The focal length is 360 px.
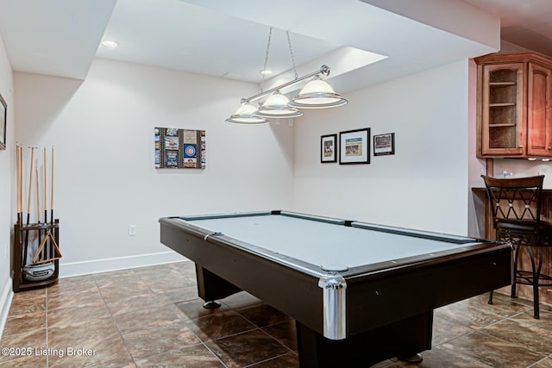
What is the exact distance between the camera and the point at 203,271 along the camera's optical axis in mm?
2990

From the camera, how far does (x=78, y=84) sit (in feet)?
13.7

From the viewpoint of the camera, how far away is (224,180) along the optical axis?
524 centimetres

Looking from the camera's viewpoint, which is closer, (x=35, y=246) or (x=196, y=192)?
(x=35, y=246)

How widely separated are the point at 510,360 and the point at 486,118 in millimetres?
2325

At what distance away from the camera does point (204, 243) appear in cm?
228

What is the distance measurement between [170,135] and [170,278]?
1.89 m

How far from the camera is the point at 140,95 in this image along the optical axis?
4.57 m

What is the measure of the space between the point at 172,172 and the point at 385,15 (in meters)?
3.31

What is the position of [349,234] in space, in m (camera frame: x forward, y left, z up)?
(2.51, -0.52, -0.36)

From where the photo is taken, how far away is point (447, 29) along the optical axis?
283cm

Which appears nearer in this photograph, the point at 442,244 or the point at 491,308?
the point at 442,244

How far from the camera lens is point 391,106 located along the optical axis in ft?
14.1

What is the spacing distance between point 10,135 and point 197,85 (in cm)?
228

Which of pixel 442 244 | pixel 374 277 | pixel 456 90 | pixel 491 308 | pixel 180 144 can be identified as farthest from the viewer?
pixel 180 144

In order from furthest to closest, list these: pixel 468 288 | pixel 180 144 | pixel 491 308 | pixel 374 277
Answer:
pixel 180 144
pixel 491 308
pixel 468 288
pixel 374 277

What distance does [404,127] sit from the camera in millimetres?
4137

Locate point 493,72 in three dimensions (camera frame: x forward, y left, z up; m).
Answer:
(3.62, -2.21, 1.13)

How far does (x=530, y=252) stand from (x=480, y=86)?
1.67 meters

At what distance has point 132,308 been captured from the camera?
309 cm

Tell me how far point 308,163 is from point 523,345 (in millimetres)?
3737

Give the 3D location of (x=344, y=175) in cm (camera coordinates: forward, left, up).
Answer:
(500, -96, 12)
